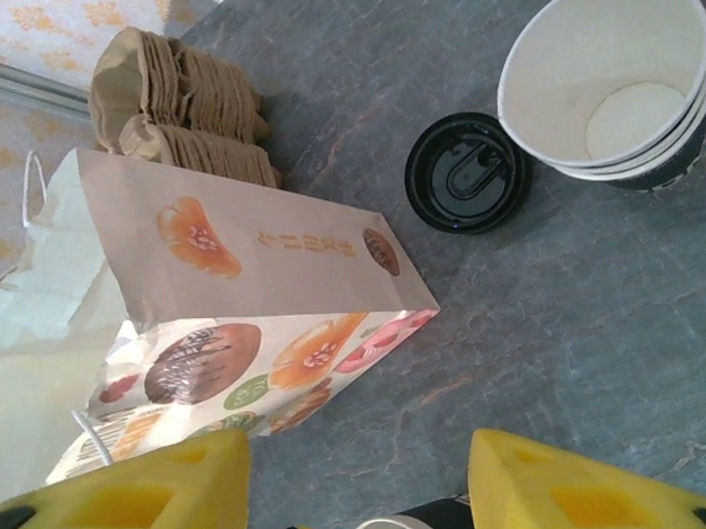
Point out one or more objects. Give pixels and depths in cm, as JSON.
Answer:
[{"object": "paper bag", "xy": [263, 246], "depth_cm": 32.2}]

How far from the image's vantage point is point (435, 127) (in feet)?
1.268

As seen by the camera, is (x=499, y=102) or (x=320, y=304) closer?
(x=499, y=102)

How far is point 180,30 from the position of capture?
0.730 metres

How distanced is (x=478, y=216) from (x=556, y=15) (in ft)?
0.532

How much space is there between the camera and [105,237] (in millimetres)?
252

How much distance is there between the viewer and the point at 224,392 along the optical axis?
1.076ft

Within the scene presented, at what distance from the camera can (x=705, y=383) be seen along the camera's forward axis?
311 millimetres

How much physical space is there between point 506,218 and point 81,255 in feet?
0.891

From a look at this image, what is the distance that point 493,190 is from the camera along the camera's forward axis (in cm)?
38.0

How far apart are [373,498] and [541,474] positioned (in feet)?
1.420

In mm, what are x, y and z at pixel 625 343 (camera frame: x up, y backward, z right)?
(-53, -341, 184)

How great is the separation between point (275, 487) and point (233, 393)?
0.260 meters

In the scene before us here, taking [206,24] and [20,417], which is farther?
[206,24]

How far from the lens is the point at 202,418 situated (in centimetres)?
33.9

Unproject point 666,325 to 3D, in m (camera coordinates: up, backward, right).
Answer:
(-0.039, -0.326, 0.202)

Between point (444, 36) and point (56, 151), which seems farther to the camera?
point (56, 151)

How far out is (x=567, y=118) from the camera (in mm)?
304
